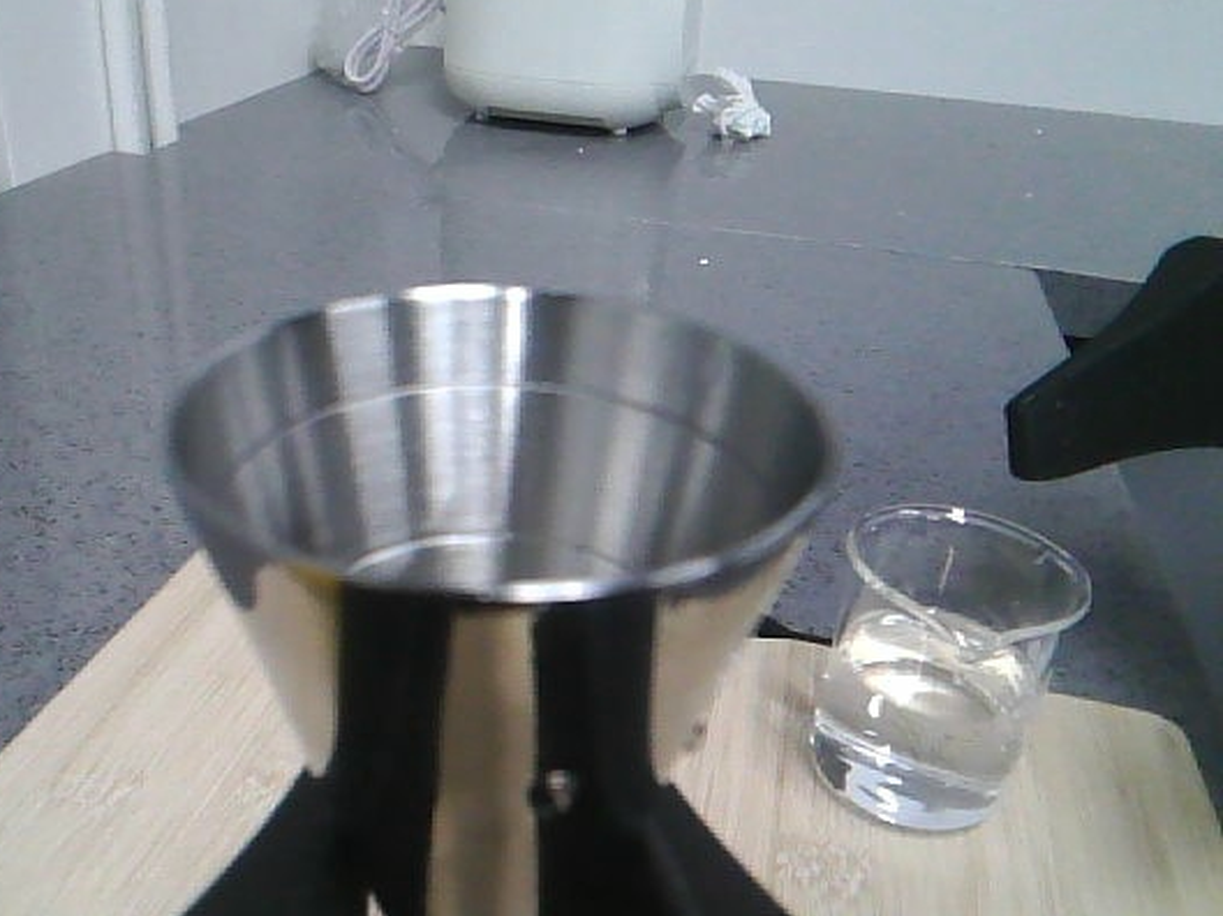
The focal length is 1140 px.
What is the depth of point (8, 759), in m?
0.268
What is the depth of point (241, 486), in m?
0.091
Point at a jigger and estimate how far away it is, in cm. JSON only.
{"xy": [500, 665], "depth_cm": 6.7}
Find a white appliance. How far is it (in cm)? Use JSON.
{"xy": [569, 52], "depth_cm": 92.9}
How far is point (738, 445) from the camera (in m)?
0.094
